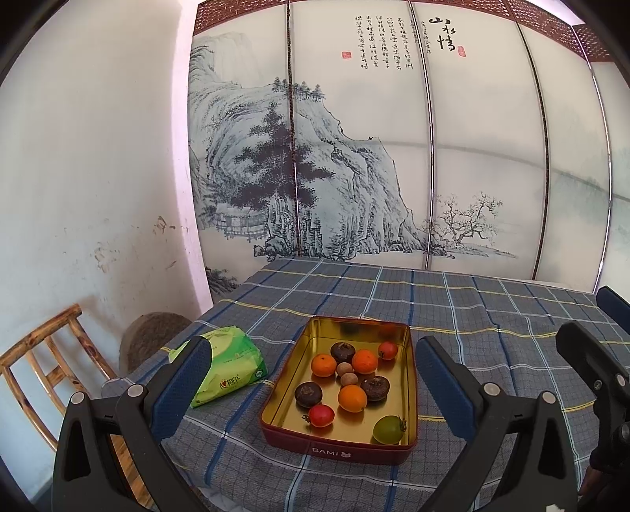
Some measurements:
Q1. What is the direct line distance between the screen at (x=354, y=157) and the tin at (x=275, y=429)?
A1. 31.9 inches

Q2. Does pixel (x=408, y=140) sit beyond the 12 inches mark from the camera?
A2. Yep

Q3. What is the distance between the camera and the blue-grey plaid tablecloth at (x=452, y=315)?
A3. 19.1 inches

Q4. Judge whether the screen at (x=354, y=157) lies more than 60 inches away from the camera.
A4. Nope

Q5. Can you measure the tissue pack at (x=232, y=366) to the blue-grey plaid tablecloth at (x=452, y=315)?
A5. 18.5 inches

